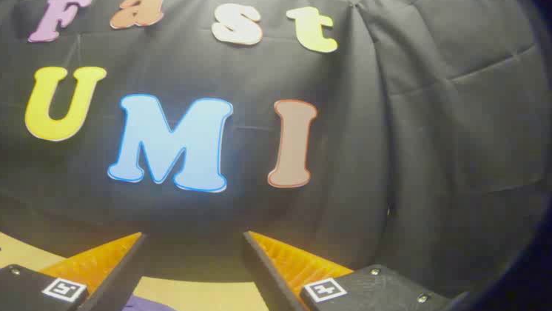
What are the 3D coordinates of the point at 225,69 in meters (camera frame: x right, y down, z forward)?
(-0.150, -0.308, 0.694)

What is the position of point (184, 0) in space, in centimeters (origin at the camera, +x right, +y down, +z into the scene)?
(-32.1, -71.4, 71.9)

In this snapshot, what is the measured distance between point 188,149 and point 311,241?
515mm

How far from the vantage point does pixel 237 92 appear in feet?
2.26

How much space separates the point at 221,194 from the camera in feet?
2.10

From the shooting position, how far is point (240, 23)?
74.7 centimetres

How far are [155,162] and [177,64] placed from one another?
365 mm

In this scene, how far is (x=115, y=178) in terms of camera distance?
543 mm

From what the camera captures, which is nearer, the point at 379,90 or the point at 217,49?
the point at 217,49

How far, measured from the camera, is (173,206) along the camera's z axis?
592mm

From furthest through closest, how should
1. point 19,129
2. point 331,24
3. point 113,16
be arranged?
point 331,24, point 113,16, point 19,129

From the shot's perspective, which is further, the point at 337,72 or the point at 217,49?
the point at 337,72

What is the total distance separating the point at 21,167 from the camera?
0.42 metres

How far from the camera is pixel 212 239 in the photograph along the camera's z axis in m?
0.63

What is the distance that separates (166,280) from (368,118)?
2.918 feet

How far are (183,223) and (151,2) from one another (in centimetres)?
94.7

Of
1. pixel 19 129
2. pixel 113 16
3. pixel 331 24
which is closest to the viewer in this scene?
pixel 19 129

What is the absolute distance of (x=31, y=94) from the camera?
1.473ft

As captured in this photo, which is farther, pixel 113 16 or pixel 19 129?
pixel 113 16

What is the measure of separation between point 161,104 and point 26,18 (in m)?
0.91

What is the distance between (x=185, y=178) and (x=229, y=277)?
38.2 cm

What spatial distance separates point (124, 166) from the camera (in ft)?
1.82

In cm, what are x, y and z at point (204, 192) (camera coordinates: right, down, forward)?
(-18.9, 11.9, 62.3)
